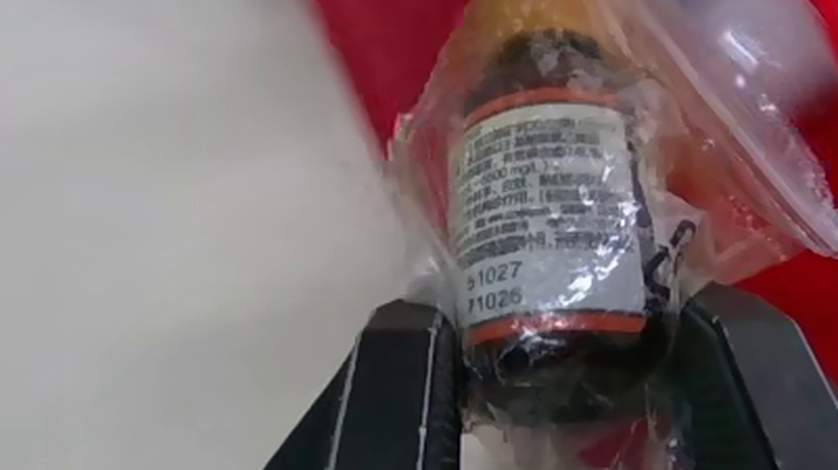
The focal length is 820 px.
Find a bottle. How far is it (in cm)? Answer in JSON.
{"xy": [563, 260], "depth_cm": 8.2}
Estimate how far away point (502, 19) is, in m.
0.10
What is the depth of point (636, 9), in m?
0.11
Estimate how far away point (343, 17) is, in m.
0.15
